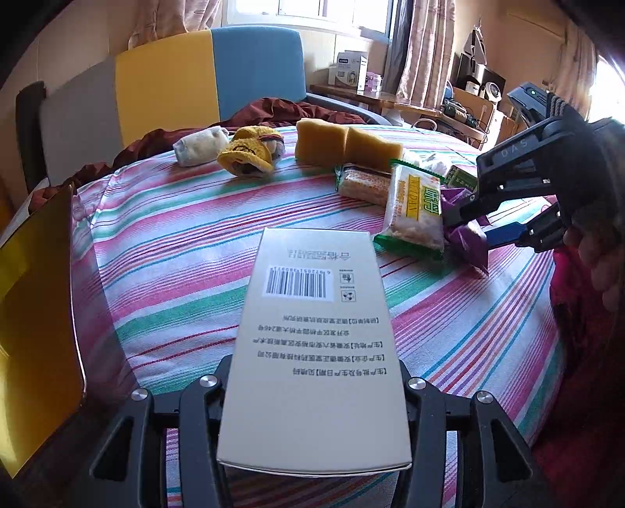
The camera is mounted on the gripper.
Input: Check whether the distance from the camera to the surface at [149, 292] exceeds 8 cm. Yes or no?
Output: Yes.
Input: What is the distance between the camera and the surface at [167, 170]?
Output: About 26.0 cm.
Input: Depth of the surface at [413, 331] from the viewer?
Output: About 13.3 cm.
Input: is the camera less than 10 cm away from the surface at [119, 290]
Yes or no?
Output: No.
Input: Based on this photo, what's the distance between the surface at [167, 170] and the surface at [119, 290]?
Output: About 20.4 cm.
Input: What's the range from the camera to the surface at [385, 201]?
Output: About 21.9 cm.
